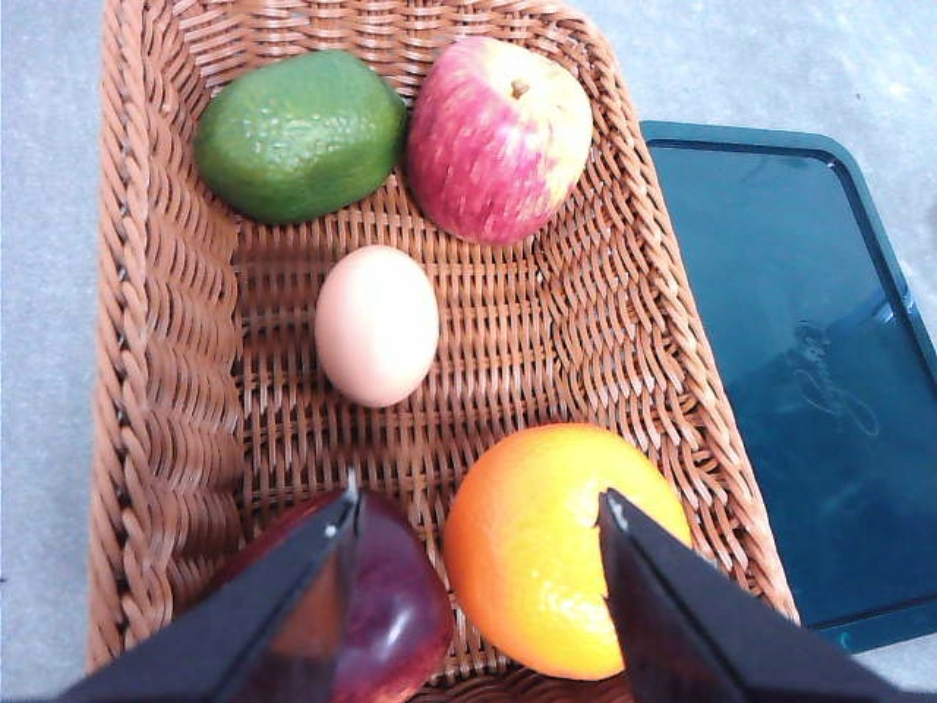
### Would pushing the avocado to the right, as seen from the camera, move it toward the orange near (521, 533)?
yes

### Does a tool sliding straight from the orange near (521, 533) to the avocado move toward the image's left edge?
yes

